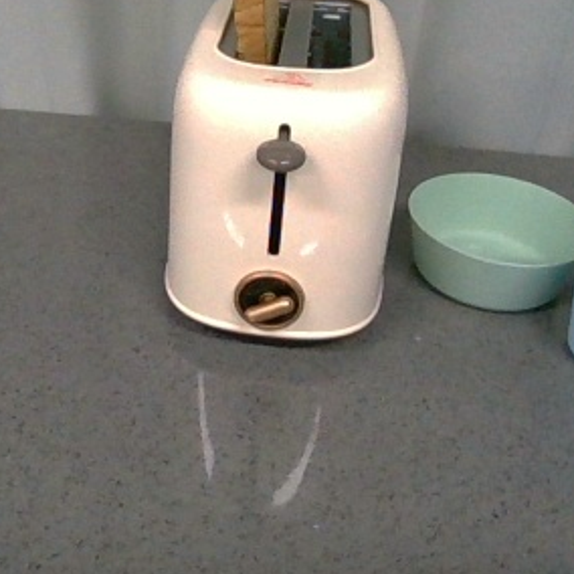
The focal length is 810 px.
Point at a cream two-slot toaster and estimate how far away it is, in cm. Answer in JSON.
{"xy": [285, 150], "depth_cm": 38.9}
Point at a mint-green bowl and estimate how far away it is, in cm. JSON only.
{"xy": [496, 239], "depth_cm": 58.6}
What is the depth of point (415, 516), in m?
0.380
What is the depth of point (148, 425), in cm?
42.8
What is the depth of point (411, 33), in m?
0.698
